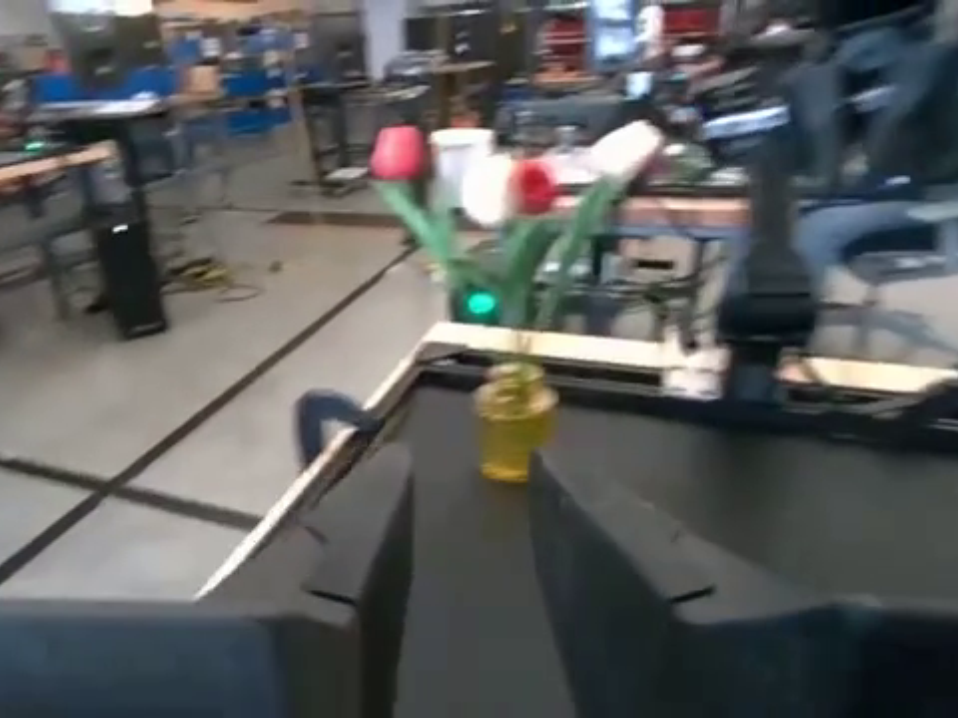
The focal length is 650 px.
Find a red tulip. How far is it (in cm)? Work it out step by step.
Pixel: (400, 152)
Edges: (398, 126), (398, 180)
Size in pixels = 180 - 126 = 54 px
Actual size ≈ 4.5 cm
Distance = focal length * actual size / size in pixels = 650 * 4.5 / 54 = 54.2 cm
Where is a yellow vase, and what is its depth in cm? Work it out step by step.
Pixel: (515, 397)
Edges: (515, 363), (515, 481)
Size in pixels = 481 - 363 = 118 px
Actual size ≈ 11.0 cm
Distance = focal length * actual size / size in pixels = 650 * 11.0 / 118 = 60.6 cm
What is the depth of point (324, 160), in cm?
560.3
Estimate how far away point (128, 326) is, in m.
3.249
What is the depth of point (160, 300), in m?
3.300
